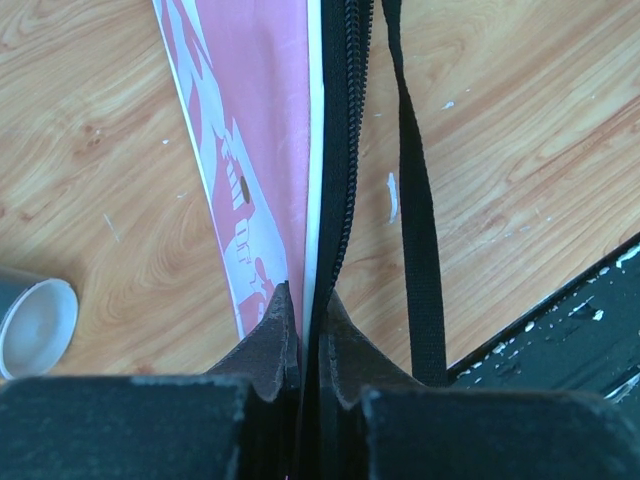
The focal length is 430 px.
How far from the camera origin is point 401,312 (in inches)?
11.07

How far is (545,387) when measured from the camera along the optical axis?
272 mm

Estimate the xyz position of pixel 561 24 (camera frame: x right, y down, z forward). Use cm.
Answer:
(15.7, -14.0, 28.2)

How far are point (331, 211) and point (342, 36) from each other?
3.8cm

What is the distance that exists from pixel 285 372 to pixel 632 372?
0.283 m

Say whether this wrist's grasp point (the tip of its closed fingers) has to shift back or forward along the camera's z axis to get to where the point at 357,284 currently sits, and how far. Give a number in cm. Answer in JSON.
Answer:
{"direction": "forward", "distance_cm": 13.5}

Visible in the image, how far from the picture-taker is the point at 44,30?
1.015 ft

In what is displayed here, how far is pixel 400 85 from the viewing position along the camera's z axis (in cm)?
28.8

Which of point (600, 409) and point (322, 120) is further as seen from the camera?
point (322, 120)

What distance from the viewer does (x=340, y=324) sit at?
0.106 meters

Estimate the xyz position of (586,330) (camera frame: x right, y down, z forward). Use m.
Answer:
(0.168, 0.057, 0.272)

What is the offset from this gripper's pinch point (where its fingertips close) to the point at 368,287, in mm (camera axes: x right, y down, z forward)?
(35, 12, 134)

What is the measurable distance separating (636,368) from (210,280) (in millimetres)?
277

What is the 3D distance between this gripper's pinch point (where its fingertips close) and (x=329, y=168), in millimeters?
65

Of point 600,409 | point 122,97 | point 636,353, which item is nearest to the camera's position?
point 600,409

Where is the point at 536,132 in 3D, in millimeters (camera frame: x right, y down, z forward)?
(139, -69, 280)

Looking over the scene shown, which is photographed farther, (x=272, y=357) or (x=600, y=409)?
(x=272, y=357)

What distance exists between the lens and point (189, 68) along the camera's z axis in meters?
0.274

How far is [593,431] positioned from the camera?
0.032m

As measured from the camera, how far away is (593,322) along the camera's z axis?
0.272 metres

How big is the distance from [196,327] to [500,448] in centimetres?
28.1

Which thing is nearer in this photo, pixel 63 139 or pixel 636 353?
pixel 636 353

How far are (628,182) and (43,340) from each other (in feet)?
1.262

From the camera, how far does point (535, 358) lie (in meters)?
0.274

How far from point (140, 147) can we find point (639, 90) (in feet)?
1.087

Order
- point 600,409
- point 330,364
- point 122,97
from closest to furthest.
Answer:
point 600,409, point 330,364, point 122,97

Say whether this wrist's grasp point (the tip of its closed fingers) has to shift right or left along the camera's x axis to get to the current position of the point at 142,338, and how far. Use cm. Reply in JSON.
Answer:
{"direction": "left", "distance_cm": 11.9}
